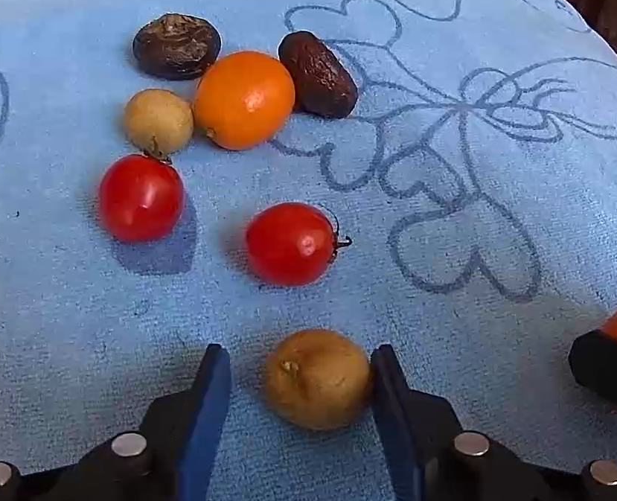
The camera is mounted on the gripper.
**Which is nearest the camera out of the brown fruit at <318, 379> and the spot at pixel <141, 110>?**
the brown fruit at <318, 379>

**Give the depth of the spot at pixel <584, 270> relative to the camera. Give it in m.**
0.167 meters

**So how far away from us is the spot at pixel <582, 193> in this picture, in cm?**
19.4 centimeters

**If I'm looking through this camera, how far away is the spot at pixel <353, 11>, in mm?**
255 millimeters

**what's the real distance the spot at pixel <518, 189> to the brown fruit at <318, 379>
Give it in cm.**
13.3 centimeters

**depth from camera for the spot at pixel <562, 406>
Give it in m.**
0.131 meters

